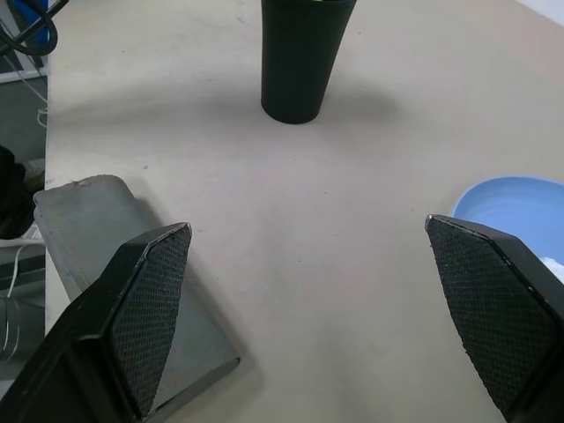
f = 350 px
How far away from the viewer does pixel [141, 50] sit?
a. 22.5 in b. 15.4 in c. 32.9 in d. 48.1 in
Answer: b
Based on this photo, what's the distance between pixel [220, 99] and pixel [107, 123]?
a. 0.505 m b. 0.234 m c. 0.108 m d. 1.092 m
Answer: c
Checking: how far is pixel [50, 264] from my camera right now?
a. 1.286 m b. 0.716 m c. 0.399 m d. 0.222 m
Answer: d
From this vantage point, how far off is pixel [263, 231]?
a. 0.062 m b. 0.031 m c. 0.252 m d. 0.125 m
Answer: c
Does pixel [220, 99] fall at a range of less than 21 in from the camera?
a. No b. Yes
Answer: b
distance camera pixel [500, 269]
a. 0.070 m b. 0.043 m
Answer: a
